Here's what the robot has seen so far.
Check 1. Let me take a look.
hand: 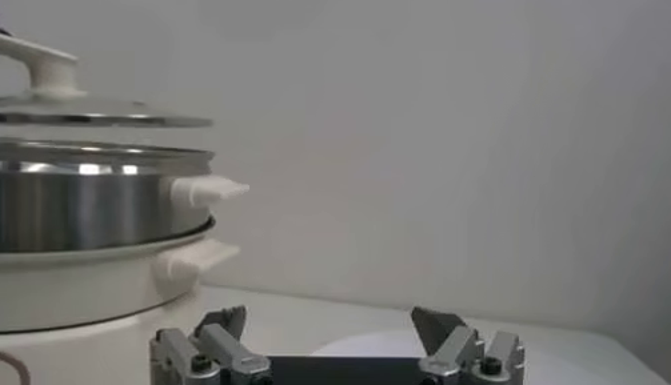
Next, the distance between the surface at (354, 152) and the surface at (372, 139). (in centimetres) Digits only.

3.3

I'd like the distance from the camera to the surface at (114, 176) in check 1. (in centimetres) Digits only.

31.5

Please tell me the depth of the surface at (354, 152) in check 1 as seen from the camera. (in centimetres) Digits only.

65.8

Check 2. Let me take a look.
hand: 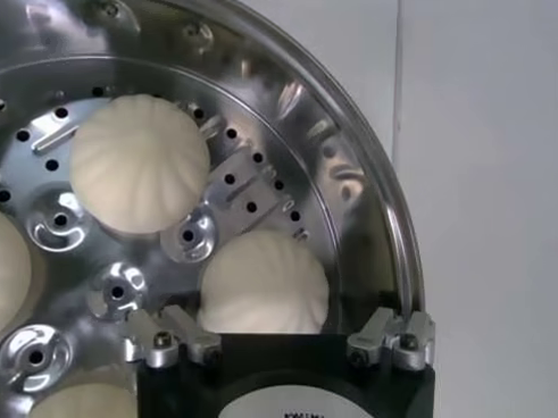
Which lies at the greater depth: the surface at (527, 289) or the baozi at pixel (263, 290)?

surface at (527, 289)

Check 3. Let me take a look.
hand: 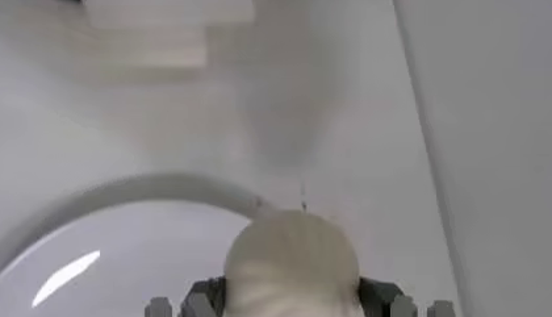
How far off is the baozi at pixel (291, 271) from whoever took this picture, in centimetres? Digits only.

22.6

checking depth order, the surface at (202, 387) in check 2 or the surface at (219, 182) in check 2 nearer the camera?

surface at (202, 387) in check 2

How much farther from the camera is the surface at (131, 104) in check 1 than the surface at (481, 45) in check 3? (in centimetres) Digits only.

30.7

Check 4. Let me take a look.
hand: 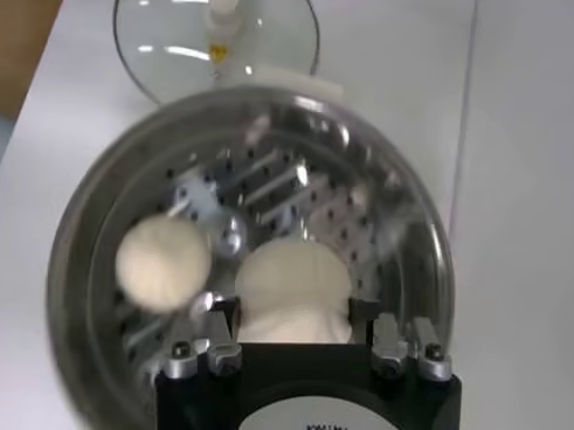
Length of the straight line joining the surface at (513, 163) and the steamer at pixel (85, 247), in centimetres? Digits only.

60.3

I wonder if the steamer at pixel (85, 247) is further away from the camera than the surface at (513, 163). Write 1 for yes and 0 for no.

0

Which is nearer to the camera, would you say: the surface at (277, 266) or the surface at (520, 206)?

surface at (277, 266)

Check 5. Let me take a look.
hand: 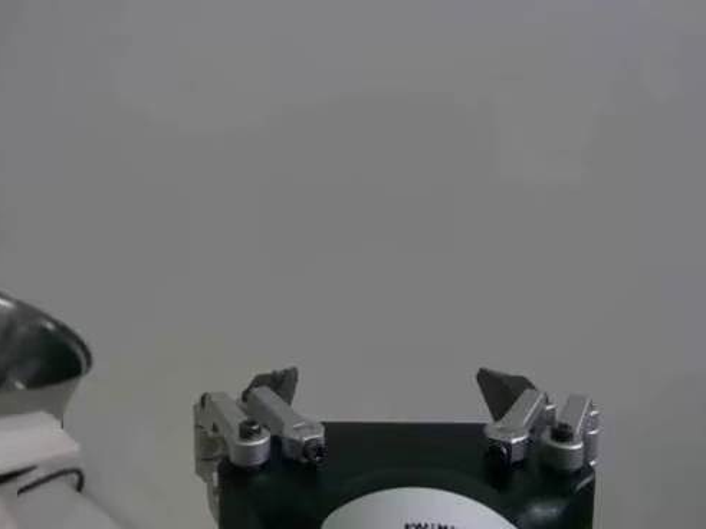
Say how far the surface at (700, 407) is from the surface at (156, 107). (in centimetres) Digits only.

76.7

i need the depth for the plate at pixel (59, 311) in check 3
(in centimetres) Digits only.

32.6

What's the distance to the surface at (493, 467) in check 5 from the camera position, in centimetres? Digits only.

14.4

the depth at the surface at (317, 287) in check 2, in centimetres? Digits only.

23.8

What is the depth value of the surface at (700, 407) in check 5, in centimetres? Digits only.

41.6

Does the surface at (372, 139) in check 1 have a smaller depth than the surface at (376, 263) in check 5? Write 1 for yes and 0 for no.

0

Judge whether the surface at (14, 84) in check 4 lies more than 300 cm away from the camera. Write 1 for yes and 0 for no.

0

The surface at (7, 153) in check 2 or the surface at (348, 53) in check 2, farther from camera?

surface at (348, 53) in check 2

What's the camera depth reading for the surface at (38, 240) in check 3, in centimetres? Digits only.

34.1

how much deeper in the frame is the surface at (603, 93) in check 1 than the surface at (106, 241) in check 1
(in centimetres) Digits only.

28.7

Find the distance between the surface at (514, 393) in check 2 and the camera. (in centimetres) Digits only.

46.3

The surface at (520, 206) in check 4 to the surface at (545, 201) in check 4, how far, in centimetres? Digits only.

4.6

